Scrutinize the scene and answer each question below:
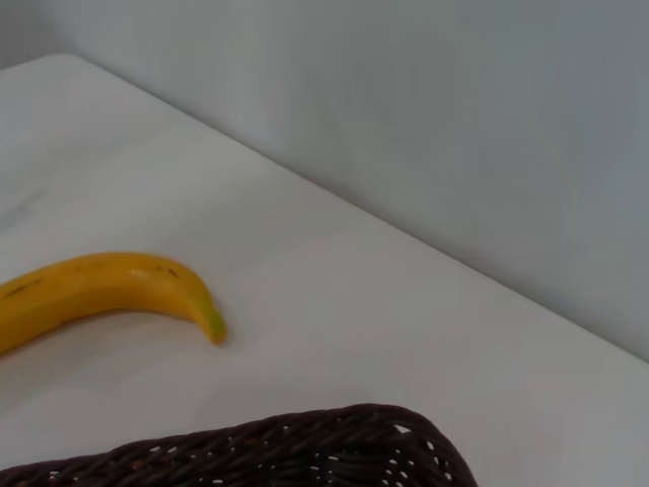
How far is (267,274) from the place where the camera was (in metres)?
0.450

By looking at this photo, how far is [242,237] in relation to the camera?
48.1 centimetres

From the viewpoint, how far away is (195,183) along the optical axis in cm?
53.3

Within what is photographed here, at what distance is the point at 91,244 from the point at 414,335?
25.3cm

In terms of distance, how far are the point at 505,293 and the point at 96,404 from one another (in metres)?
0.280

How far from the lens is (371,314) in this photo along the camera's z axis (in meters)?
0.422

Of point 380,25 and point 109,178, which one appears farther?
point 109,178

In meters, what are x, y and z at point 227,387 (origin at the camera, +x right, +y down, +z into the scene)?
(-0.063, 0.087, 0.376)

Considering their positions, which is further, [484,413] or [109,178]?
[109,178]

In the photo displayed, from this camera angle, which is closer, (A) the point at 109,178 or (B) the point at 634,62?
(B) the point at 634,62

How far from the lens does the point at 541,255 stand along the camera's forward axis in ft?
1.351

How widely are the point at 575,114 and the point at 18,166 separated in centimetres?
45.8

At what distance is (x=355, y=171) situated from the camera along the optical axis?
484 millimetres

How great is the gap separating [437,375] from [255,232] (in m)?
0.186

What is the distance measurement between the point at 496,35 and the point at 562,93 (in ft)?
0.159

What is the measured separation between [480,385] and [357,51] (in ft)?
0.752

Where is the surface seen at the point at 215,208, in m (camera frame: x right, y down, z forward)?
(-0.096, -0.030, 0.508)

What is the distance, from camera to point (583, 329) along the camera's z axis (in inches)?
16.50

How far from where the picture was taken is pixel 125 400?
0.369m

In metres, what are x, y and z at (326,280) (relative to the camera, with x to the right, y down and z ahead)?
(-0.004, 0.026, 0.446)

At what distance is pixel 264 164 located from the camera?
55.2 centimetres
